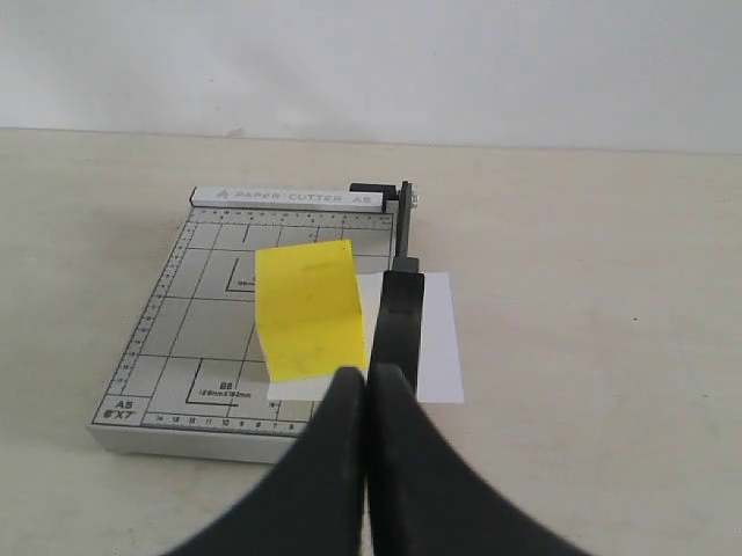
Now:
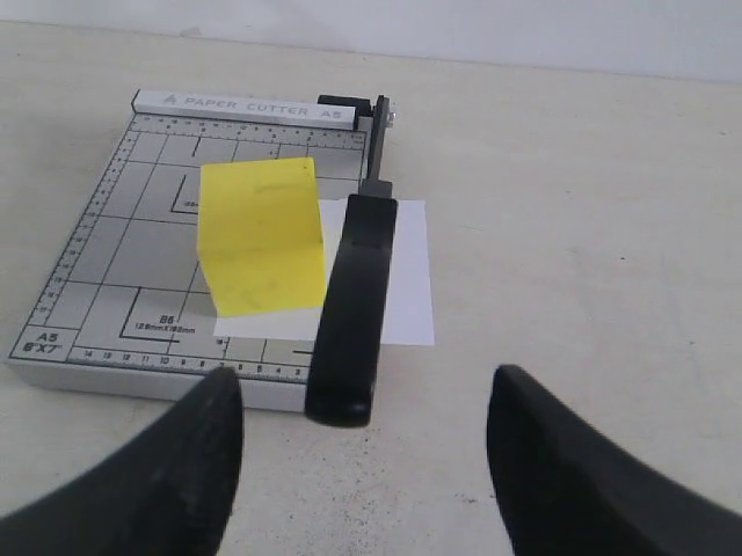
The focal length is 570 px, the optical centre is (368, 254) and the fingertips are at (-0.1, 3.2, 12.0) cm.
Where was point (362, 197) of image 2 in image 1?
[395, 272]
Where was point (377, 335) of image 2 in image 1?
[413, 392]
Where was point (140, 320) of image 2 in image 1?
[203, 387]
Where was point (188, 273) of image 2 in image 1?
[243, 345]
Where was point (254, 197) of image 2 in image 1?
[302, 275]
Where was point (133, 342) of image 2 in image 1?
[198, 407]
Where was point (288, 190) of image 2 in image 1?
[330, 268]
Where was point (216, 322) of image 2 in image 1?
[268, 387]
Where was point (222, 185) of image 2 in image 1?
[274, 266]
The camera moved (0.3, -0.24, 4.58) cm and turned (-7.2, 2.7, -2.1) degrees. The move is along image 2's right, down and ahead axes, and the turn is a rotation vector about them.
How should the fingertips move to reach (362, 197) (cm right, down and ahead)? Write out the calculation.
In image 1: (395, 272)
Lens distortion: small
With the camera's turn undone = (395, 272) rotated by (7.2, -2.7, 2.1) degrees = (369, 201)
Shift in x = 369 - 362 = 7 px, too small to triangulate
Depth ≈ 22.4 cm
Right of the camera = (x - centre x) * depth / focal length = (362 - 368) * 22.4 / 570 = -0.2 cm
Down from the camera = (y - centre y) * depth / focal length = (197 - 254) * 22.4 / 570 = -2.2 cm
From the fingertips = (right, down, depth) - fingertips = (-0.2, -2.2, 22.4) - (-0.1, 3.2, 12.0) = (-0.1, -5.4, 10.4) cm
Is that point where the fingertips would close? no
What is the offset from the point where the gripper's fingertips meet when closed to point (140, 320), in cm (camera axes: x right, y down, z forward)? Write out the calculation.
In image 1: (203, 387)
Lens distortion: small
With the camera's turn undone = (203, 387) rotated by (7.2, -2.7, 2.1) degrees = (174, 308)
Shift in x = 174 - 140 = 34 px
Pixels from centre = 174 - 368 = -194 px
Depth = (focal length * move right - pixels from centre * move ahead) / shift = (570 * 0.3 - (-194) * 4.58) / 34 = (171 - (-888.52)) / 34 = 1059.52 / 34 = 31.2 cm
Right of the camera = (x - centre x) * depth / focal length = (140 - 368) * 31.2 / 570 = -12.5 cm
Down from the camera = (y - centre y) * depth / focal length = (320 - 254) * 31.2 / 570 = 3.6 cm
From the fingertips = (right, down, depth) - fingertips = (-12.5, 3.6, 31.2) - (-0.1, 3.2, 12.0) = (-12.4, 0.4, 19.2) cm
Is that point where the fingertips would close? no
